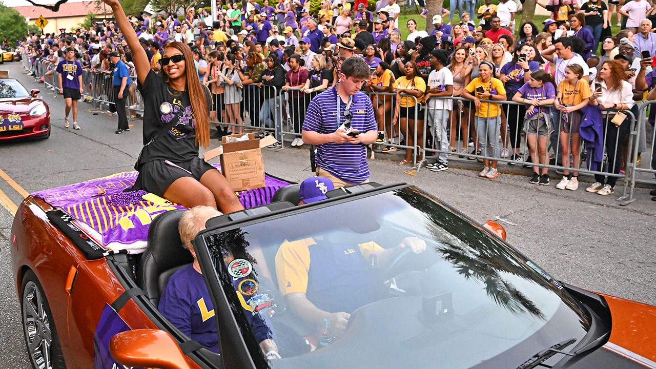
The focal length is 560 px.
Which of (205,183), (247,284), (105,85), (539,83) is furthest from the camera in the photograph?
(105,85)

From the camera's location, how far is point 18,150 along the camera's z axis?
11258 mm

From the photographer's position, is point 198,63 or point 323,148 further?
point 198,63

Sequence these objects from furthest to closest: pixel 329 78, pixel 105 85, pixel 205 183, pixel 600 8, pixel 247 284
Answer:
pixel 105 85 → pixel 600 8 → pixel 329 78 → pixel 205 183 → pixel 247 284

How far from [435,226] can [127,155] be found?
9.15m

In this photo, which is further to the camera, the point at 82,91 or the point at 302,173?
the point at 82,91

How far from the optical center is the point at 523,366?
1.95 meters

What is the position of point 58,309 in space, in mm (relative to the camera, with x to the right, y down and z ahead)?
(-1482, 687, 3096)

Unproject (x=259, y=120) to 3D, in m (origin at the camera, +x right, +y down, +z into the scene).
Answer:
(-1.44, -1.35, 11.88)

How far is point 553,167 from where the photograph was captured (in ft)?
26.2

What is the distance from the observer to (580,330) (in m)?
2.21

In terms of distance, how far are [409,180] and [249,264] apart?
6573 mm

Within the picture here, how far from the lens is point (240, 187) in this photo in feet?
15.0

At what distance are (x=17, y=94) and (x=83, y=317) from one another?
11.4 m

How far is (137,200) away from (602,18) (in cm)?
1262

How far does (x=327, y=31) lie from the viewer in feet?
51.2

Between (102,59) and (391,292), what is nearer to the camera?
(391,292)

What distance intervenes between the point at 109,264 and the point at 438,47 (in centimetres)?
881

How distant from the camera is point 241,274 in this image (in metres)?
2.16

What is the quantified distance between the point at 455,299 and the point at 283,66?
33.2 ft

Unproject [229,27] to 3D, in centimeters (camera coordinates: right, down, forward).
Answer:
(-409, -649, 2331)

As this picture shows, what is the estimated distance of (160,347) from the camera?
204 centimetres

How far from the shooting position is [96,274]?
289cm
